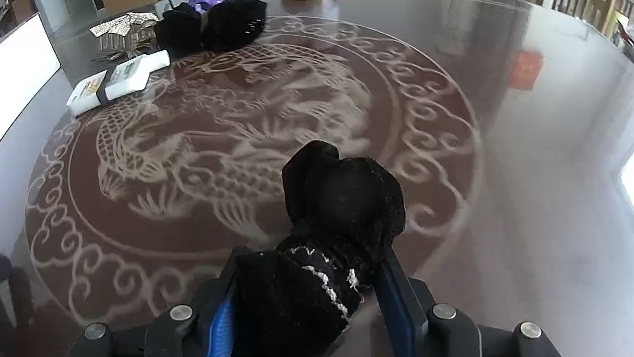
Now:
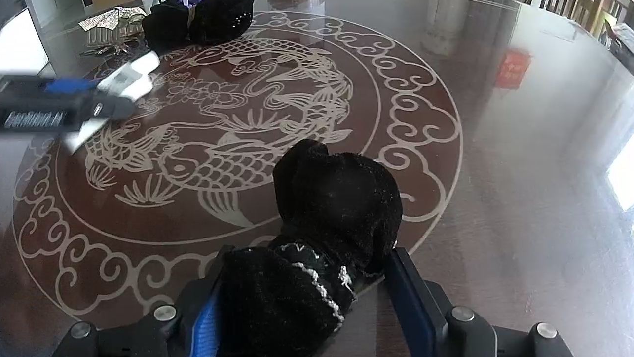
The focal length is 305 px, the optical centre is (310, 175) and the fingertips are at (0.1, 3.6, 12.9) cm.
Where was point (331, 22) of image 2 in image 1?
[345, 27]
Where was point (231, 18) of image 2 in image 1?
[244, 24]
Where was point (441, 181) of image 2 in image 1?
[459, 192]
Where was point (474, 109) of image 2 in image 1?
[488, 113]
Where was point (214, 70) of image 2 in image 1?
[228, 77]
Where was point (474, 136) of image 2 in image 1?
[488, 141]
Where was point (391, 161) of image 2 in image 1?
[407, 171]
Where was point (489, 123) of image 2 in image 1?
[503, 126]
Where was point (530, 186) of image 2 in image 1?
[544, 192]
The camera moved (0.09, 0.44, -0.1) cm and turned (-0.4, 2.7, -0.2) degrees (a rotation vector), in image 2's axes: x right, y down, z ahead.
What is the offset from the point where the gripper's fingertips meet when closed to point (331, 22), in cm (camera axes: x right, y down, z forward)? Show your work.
Match in image 1: (345, 27)
Lens distortion: too large to triangulate
Depth ≈ 28.7 cm
Right of the camera ≈ 2.2 cm
Down from the camera ≈ -15.8 cm
From the fingertips = (right, down, depth) − fingertips = (2.2, -15.8, 28.7) − (0.1, 3.6, 12.9) = (2.1, -19.4, 15.8) cm
Is that point where the fingertips would close? no
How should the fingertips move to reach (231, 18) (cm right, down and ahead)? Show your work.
Match in image 1: (244, 24)
Lens distortion: too large to triangulate
Depth ≈ 24.2 cm
Right of the camera ≈ -7.2 cm
Down from the camera ≈ -14.2 cm
From the fingertips = (right, down, depth) − fingertips = (-7.2, -14.2, 24.2) − (0.1, 3.6, 12.9) = (-7.3, -17.8, 11.3) cm
Is that point where the fingertips would close? no
